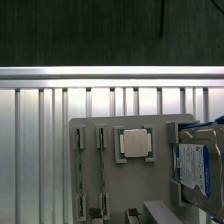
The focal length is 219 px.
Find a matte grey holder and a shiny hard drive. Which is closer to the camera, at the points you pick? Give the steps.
Matte grey holder: at (148, 184), depth ~ 35.6 cm
Shiny hard drive: at (200, 170), depth ~ 26.0 cm
Depths: 26.0 < 35.6
Closer to the camera: shiny hard drive
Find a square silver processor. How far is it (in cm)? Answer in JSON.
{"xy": [136, 143], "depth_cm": 34.4}
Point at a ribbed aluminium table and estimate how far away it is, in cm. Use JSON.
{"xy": [10, 164], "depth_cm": 35.9}
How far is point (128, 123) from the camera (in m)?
0.359
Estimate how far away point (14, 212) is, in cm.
35.6
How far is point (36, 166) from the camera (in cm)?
36.1
